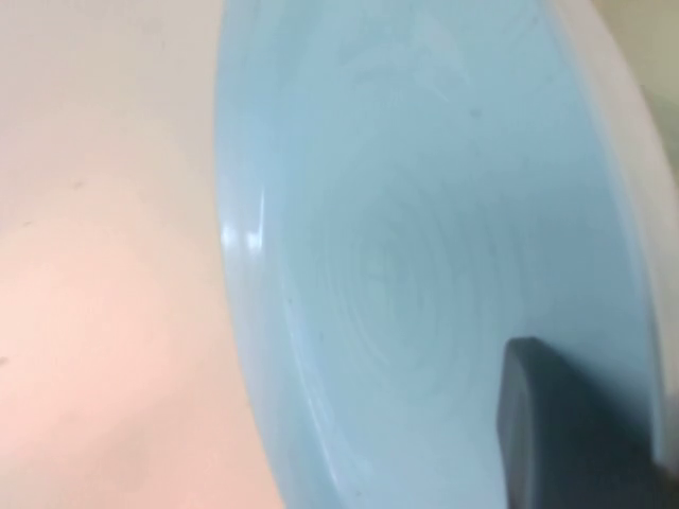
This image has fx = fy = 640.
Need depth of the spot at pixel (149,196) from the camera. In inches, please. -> 19.2 in.
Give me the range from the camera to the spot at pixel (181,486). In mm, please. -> 433 mm.
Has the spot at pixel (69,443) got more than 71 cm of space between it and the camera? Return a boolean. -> False
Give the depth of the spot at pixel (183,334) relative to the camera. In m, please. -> 0.484 m.
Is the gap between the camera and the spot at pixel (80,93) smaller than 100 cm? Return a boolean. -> True
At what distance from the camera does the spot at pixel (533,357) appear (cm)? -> 10.3 cm.
